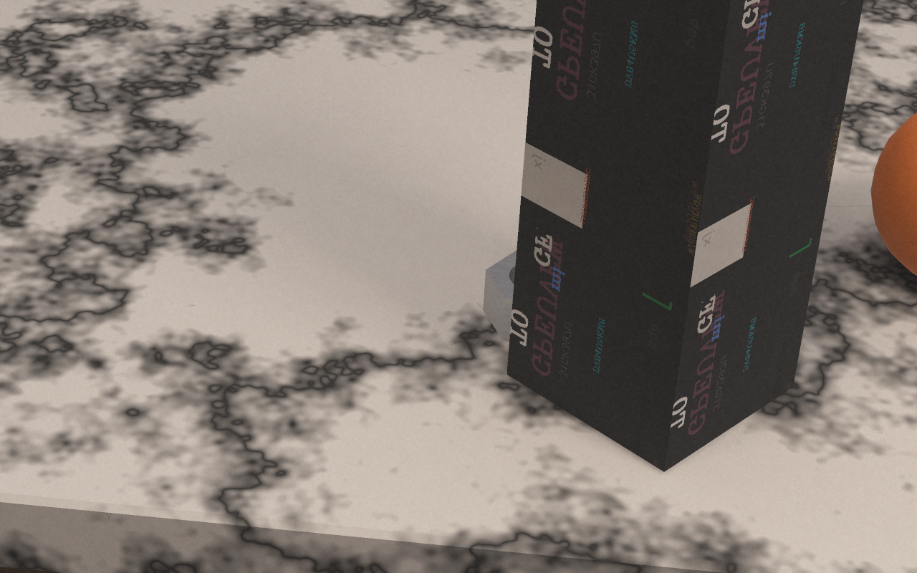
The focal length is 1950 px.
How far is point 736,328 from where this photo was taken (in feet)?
1.966

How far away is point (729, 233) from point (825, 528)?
96mm

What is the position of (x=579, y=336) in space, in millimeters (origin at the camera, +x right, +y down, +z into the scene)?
(38, 16, 611)

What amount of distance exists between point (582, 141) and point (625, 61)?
0.034 m

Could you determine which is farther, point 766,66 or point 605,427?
point 605,427

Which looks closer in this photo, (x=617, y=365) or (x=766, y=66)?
(x=766, y=66)

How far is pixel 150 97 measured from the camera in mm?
791

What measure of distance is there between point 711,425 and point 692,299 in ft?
0.198

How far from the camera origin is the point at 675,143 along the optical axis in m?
0.550

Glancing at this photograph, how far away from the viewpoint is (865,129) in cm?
79.9

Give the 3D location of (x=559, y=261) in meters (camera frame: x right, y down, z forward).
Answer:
(0.031, -0.008, 0.604)

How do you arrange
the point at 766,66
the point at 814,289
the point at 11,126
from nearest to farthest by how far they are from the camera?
the point at 766,66, the point at 814,289, the point at 11,126

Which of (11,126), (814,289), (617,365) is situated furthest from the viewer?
(11,126)

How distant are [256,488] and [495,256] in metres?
0.155

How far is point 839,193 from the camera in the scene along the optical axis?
755 millimetres

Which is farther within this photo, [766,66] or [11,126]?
[11,126]

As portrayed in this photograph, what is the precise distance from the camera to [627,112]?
1.835 ft

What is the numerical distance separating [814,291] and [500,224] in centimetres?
11.8

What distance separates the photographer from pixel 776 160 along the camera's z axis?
0.572 metres

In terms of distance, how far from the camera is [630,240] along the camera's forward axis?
1.897 ft

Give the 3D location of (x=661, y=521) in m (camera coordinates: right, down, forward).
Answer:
(0.061, 0.071, 0.587)

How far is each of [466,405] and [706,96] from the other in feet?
0.482

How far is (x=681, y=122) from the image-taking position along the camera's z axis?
545 millimetres
